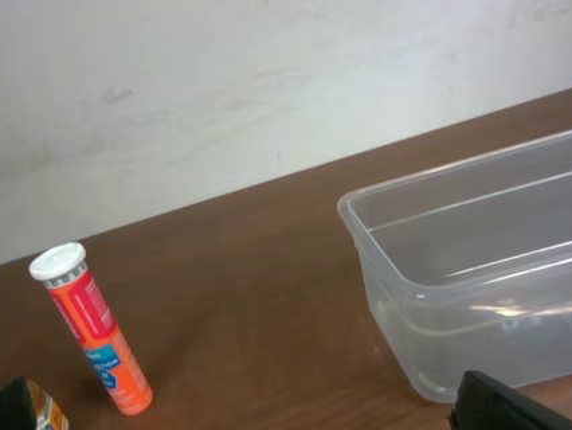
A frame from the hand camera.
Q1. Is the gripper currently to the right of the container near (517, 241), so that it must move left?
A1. No

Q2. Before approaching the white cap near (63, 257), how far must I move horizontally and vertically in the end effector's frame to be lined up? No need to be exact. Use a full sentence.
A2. The in-plane displacement from the gripper axis to the white cap near (63, 257) amounts to 112 mm to the left and 52 mm down.

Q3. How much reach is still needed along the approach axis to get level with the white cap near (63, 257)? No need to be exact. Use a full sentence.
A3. Ignoring sideways offset, the white cap near (63, 257) is ahead of the fingertips along the tool axis by 163 mm.

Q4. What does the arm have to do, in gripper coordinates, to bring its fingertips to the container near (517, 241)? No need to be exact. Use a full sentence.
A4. In the end effector's own frame, reaching the container near (517, 241) takes a move of 217 mm to the right, 80 mm down and 244 mm forward.

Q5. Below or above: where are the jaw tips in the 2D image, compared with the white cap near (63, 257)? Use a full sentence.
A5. The jaw tips appear below the white cap near (63, 257) in the 2D image.

